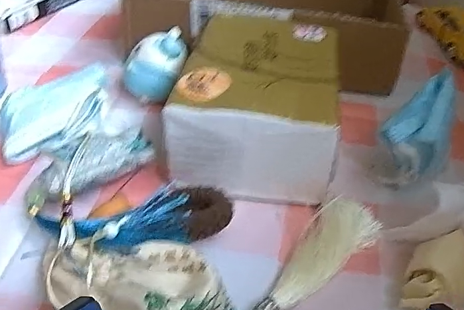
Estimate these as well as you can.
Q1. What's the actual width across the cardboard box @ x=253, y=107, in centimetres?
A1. 9.2 centimetres.

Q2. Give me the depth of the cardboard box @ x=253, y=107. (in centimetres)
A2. 26.1 centimetres.

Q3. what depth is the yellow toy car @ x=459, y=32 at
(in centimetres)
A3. 45.5 centimetres.

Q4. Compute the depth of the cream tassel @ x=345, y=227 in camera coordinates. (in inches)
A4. 10.6 inches.

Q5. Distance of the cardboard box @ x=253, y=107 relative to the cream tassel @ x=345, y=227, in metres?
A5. 0.082 metres.

